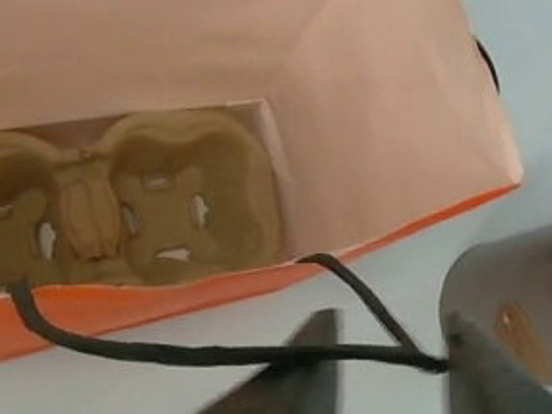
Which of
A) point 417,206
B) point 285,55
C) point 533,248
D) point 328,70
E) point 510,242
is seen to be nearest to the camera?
point 417,206

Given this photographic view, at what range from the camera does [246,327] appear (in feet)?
1.555

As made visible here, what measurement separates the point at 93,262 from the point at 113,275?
1.2 cm

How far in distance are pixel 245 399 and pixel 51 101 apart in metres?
0.328

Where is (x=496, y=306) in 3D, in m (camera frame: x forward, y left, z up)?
(0.446, -0.134, -0.061)

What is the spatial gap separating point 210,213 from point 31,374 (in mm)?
133

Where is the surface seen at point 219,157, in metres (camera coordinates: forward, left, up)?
(0.458, 0.032, 0.029)

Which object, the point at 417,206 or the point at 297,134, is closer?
the point at 417,206

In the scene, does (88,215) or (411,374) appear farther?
(411,374)

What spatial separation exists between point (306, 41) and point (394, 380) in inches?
9.38

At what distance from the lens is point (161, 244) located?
0.464 m

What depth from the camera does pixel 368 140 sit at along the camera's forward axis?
0.325 metres

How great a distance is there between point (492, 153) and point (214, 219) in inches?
9.85

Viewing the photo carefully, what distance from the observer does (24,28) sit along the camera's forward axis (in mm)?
332

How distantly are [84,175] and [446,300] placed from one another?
24.7 cm

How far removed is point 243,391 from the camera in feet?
0.340

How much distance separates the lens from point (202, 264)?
1.493ft

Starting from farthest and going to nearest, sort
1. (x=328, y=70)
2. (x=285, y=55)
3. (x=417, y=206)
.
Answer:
(x=285, y=55)
(x=328, y=70)
(x=417, y=206)

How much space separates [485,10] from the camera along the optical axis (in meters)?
0.579

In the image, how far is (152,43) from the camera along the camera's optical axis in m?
0.364

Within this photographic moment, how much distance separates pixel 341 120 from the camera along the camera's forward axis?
1.147ft

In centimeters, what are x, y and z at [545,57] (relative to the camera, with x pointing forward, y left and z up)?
(58.7, -21.5, 12.1)
